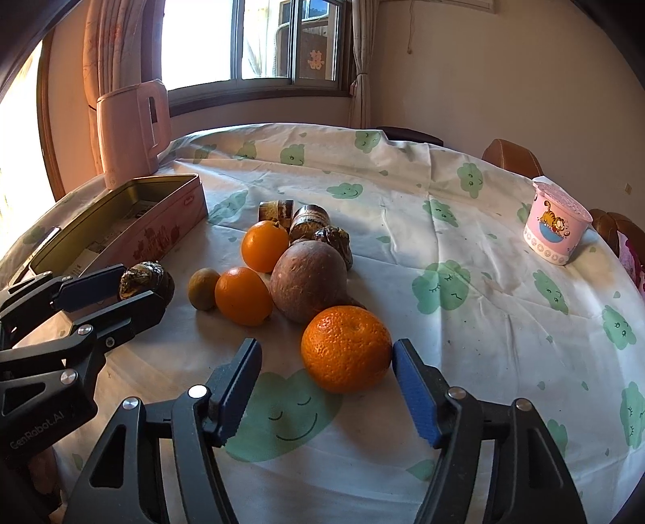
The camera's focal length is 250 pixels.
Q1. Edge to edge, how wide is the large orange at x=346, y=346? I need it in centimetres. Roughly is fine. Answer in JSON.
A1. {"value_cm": 4}

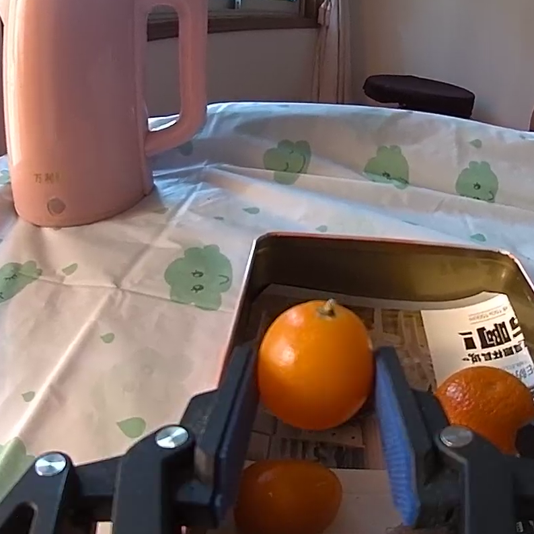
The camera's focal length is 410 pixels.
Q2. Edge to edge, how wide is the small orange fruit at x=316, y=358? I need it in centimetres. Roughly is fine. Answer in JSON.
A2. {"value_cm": 3}

